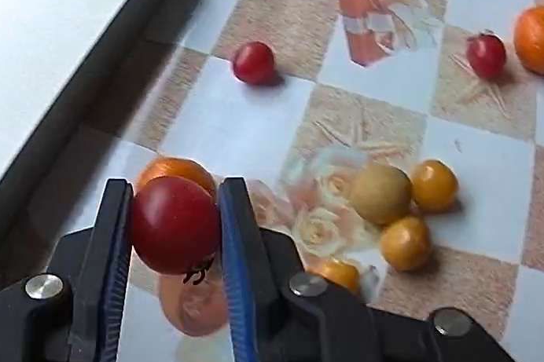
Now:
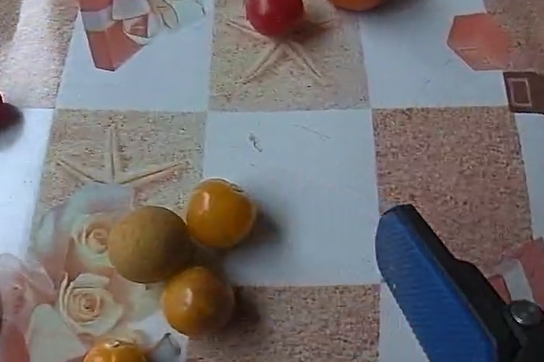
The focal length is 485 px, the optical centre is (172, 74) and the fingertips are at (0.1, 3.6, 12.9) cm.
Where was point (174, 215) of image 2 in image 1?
[406, 177]
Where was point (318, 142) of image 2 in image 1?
[498, 157]
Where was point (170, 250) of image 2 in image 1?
[401, 199]
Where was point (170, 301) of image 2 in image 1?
[390, 238]
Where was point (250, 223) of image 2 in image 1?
[452, 197]
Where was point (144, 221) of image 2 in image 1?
[390, 173]
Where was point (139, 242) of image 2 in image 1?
[385, 187]
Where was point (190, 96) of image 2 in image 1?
[418, 101]
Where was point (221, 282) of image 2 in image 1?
[427, 233]
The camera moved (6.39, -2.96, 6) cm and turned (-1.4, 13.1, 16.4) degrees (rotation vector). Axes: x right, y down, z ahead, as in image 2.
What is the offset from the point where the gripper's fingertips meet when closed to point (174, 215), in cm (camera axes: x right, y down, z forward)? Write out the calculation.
Same point in image 1: (406, 177)
Lens distortion: too large to triangulate
Depth ≈ 14.6 cm
Right of the camera ≈ 0.1 cm
Down from the camera ≈ 4.4 cm
From the fingertips = (right, down, depth) − fingertips = (0.1, 4.4, 14.6) − (0.1, 3.6, 12.9) = (0.0, 0.8, 1.7) cm
Between the fingers? maybe
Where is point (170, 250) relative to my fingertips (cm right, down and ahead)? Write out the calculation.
Same point in image 1: (401, 199)
Lens distortion: too large to triangulate
Depth ≈ 14.1 cm
Right of the camera ≈ -0.1 cm
Down from the camera ≈ 5.4 cm
From the fingertips = (right, down, depth) − fingertips = (-0.1, 5.4, 14.1) − (0.1, 3.6, 12.9) = (-0.2, 1.8, 1.2) cm
Between the fingers? no
